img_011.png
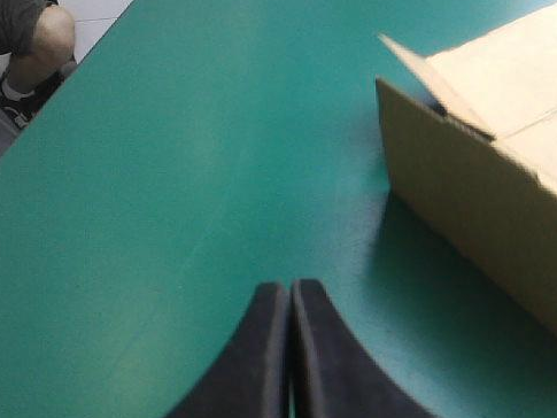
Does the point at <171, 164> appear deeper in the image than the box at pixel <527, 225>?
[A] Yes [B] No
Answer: A
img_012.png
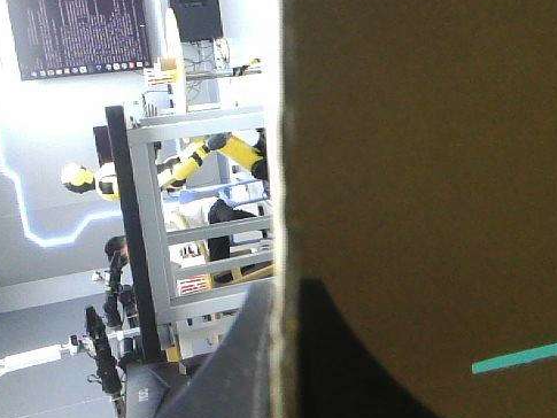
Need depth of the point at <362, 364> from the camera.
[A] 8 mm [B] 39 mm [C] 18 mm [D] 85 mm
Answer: D
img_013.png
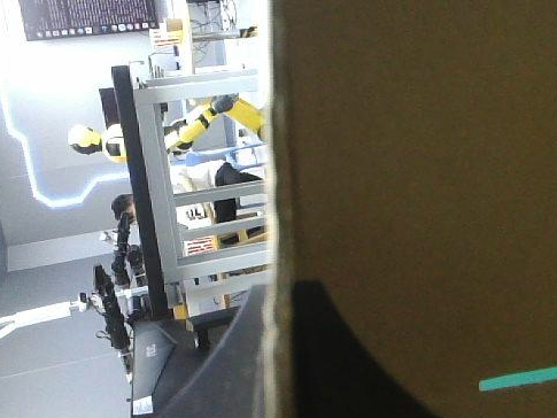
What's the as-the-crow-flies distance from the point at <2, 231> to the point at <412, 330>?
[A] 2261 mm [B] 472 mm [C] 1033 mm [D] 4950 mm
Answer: D
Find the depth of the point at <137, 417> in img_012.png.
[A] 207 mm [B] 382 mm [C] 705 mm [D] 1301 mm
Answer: D
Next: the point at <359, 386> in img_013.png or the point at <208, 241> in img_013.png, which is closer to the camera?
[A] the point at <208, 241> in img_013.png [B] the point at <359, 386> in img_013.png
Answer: B
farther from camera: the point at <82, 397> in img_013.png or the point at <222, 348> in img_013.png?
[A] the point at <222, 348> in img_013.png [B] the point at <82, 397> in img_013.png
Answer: B
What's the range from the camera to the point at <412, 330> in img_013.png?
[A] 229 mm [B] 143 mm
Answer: B
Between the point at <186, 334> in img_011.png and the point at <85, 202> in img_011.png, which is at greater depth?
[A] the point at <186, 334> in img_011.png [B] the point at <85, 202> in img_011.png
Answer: B
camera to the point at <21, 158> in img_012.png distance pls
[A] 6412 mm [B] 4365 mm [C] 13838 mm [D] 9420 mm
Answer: B
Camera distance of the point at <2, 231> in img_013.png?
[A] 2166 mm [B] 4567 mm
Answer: B
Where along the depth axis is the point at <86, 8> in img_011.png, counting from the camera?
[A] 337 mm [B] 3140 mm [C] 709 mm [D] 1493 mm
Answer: D
